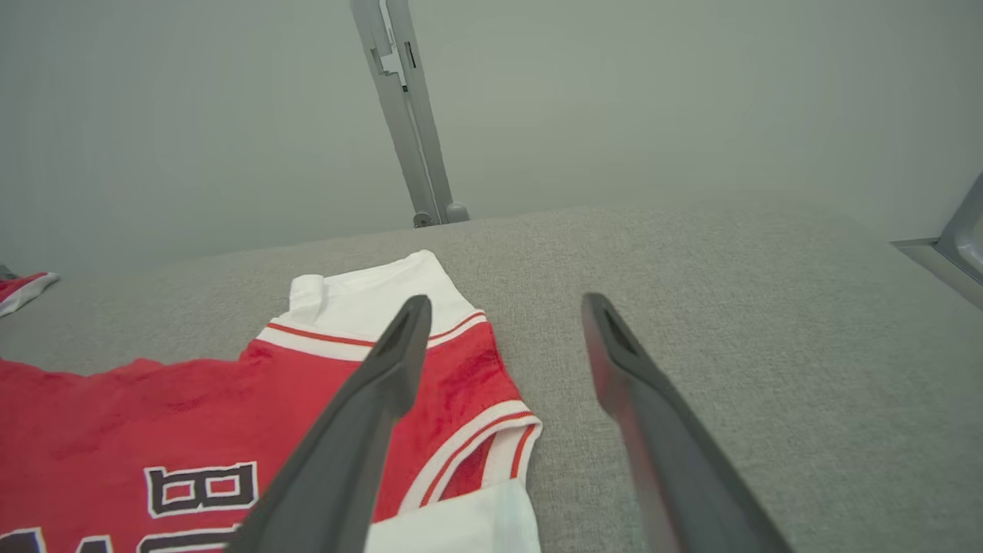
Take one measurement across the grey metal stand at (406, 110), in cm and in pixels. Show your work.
Physical size: about 7.0 cm
Opposite edges: (385, 117), (430, 104)
Size in the image = sqrt((430 - 385)^2 + (117 - 104)^2) = 47 px
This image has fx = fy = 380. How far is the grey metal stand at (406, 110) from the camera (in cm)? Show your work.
Depth = focal length * physical size / size in the image = 380 * 7.0 / 47 = 56.6 cm
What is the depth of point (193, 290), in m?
0.34
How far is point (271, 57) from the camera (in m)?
0.50
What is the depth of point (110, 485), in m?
0.19
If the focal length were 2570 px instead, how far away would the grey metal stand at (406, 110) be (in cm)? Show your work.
Depth = focal length * physical size / size in the image = 2570 * 7.0 / 47 = 382.8 cm
